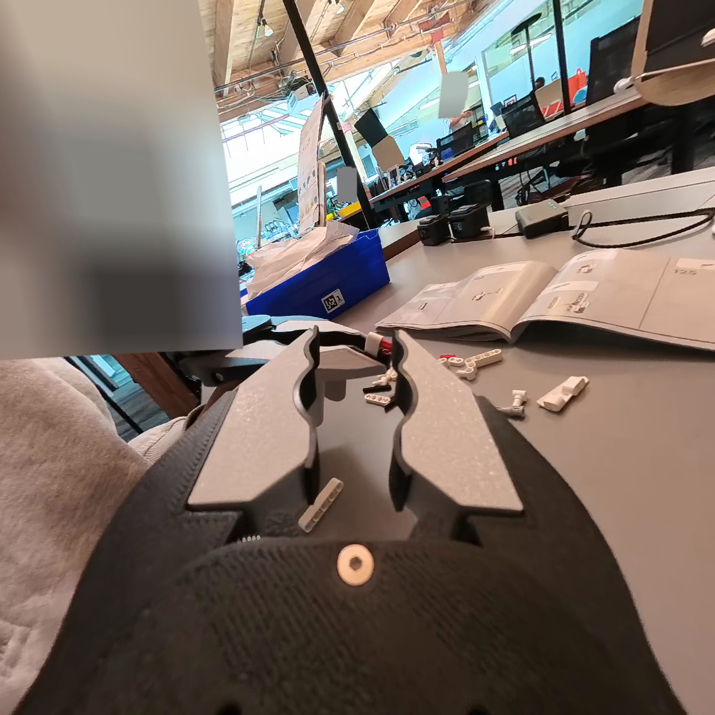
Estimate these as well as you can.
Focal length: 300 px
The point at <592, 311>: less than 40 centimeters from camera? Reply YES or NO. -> YES
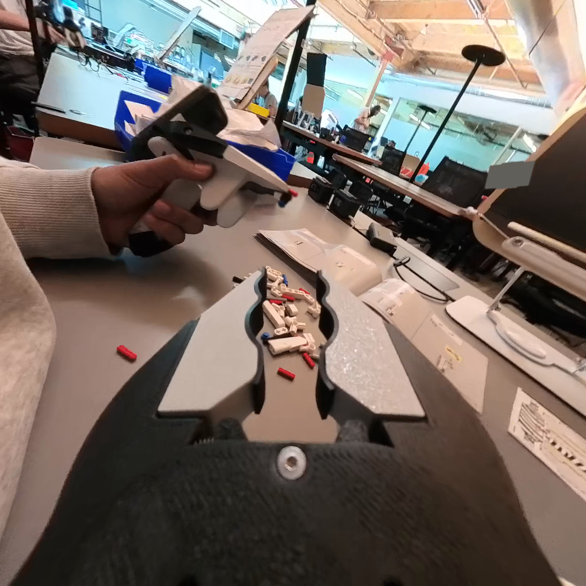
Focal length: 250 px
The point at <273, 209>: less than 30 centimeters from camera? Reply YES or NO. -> NO
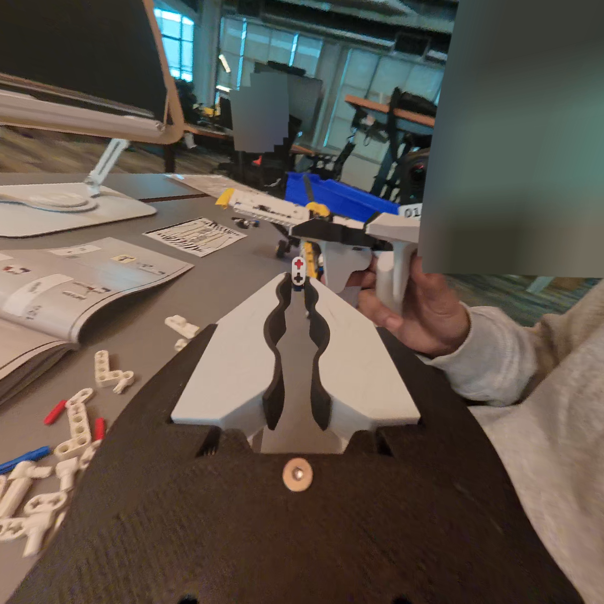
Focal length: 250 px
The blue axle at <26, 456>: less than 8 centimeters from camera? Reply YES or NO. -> NO
